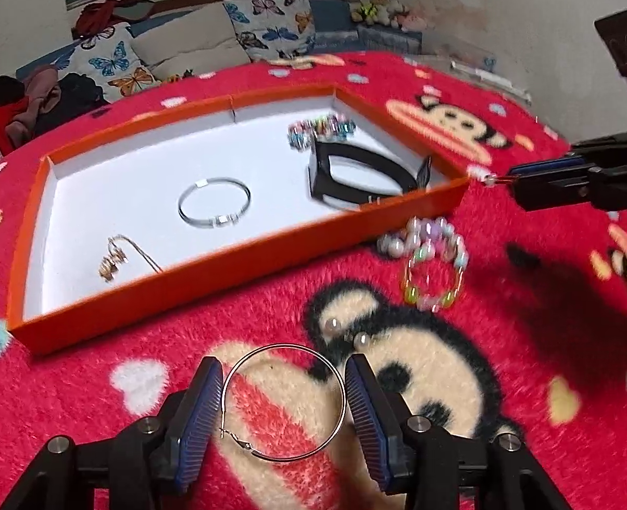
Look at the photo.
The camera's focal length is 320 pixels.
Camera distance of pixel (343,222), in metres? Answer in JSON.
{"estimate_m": 0.168}

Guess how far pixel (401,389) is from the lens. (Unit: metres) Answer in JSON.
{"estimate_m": 0.136}

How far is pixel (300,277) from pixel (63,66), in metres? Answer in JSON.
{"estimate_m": 1.690}

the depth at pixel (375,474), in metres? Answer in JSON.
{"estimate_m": 0.070}

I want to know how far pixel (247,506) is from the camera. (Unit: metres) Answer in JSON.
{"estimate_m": 0.096}

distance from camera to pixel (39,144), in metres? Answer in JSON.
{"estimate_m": 0.287}

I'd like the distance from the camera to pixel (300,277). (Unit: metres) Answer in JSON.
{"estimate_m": 0.174}

